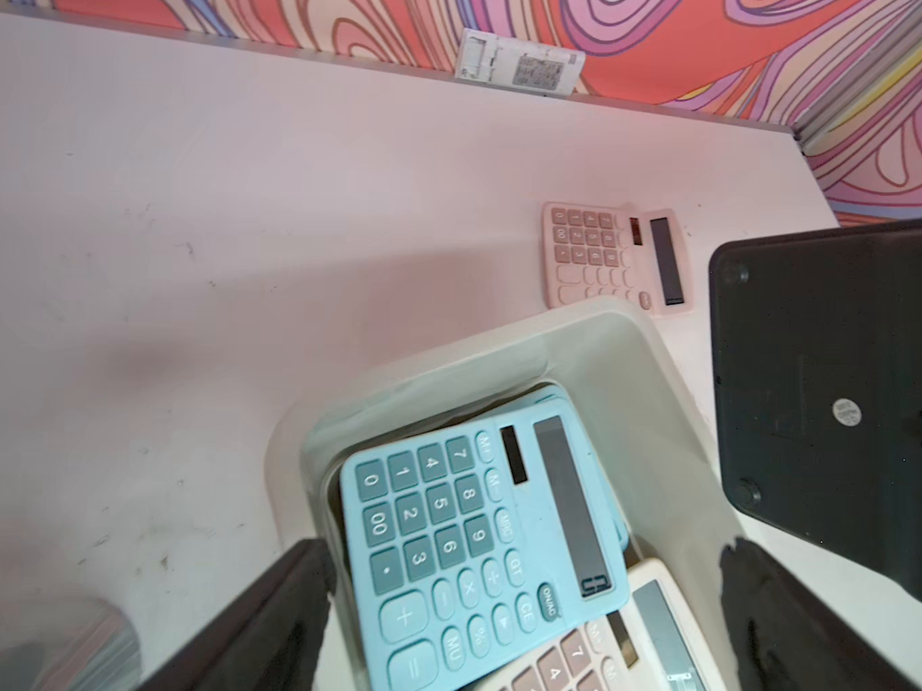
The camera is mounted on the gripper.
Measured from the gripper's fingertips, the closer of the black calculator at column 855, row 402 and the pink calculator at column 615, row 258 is the black calculator.
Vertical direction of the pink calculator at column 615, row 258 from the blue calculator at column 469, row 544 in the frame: up
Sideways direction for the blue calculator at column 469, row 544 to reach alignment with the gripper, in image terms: right.
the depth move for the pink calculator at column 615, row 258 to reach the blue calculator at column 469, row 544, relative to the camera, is closer
